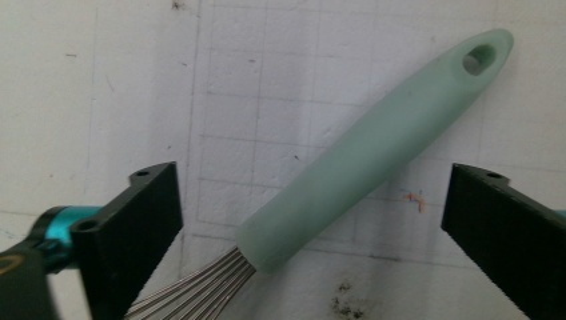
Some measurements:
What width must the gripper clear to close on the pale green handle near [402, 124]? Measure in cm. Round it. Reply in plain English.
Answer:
The real-world width of the pale green handle near [402, 124] is close to 2cm.
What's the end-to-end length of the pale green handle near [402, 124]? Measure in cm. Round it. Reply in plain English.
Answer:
Physically, the pale green handle near [402, 124] is about 13cm in length.
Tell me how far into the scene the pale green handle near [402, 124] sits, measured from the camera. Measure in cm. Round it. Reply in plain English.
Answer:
The pale green handle near [402, 124] lies at roughly 10cm from the camera.
